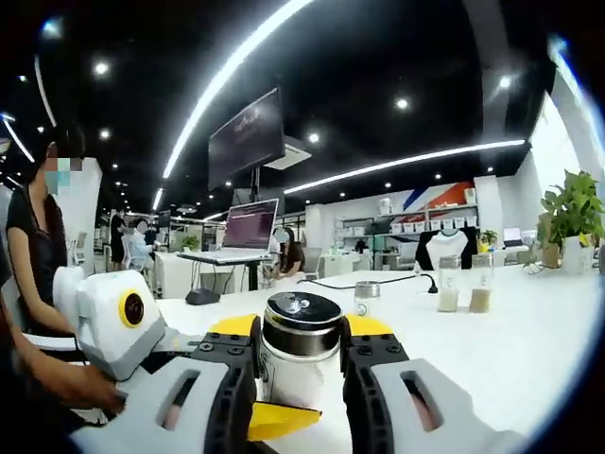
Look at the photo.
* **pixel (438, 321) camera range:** 0.28 metres.
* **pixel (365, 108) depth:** 2.55 metres.
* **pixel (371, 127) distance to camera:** 3.00 metres.
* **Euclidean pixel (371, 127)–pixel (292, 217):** 3.88 metres.
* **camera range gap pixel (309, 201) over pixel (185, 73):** 4.60 metres.
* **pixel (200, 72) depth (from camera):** 1.68 metres.
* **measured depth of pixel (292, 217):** 6.31 metres.
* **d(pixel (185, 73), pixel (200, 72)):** 0.21 metres.
